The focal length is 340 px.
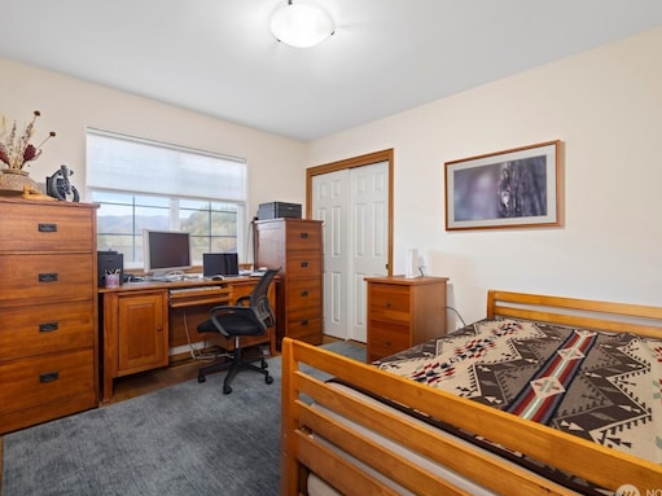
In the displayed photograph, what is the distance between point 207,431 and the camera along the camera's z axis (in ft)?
6.61

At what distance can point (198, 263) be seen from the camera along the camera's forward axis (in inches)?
135

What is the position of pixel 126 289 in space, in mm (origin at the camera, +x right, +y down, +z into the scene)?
(-1510, 302, 2430)

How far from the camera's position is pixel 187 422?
83.1 inches

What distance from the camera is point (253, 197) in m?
3.85

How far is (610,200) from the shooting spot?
7.53 ft

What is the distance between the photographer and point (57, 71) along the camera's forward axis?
8.22 ft

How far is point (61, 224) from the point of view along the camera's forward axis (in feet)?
6.98

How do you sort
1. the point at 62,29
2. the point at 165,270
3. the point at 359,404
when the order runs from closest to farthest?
the point at 359,404 → the point at 62,29 → the point at 165,270

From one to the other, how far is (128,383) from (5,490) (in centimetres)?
117

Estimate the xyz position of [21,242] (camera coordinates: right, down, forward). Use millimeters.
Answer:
(-1894, -34, 1986)

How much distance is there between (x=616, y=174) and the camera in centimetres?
227

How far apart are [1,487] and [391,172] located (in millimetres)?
3481

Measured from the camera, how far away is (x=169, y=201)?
10.7ft

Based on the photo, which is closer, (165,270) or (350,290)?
(165,270)

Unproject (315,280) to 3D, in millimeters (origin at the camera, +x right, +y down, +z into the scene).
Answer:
(-183, 361, 3814)

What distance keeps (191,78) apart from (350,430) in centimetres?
277

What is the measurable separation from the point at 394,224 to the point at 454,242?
0.66m

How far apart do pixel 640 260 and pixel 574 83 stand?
1.28 m

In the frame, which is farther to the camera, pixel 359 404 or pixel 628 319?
pixel 628 319

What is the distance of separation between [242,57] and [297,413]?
231 cm

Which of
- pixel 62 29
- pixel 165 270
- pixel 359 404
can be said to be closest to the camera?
pixel 359 404

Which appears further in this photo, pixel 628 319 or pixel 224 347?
pixel 224 347
